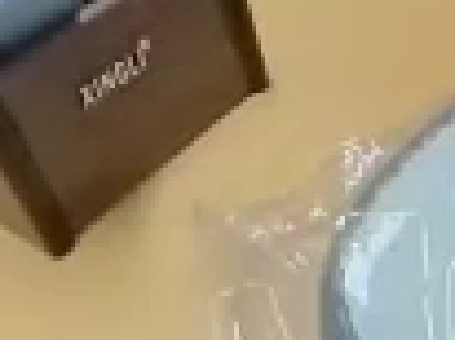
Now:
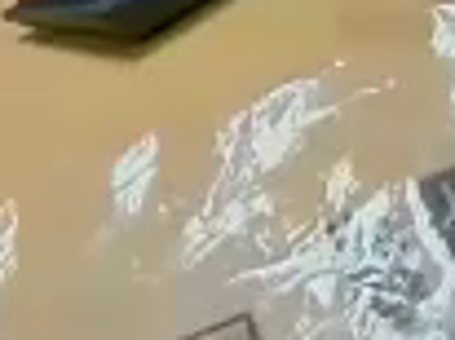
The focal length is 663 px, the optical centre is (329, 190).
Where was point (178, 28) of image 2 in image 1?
out of view
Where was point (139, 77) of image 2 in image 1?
out of view
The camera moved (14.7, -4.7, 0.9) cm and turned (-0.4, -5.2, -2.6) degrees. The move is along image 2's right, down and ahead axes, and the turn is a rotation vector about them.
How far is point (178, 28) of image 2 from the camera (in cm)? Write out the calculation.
Same point in image 1: out of view, so can't triangulate
Depth ~ 31.9 cm
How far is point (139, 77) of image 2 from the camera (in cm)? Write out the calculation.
Same point in image 1: out of view, so can't triangulate
Depth ~ 28.8 cm
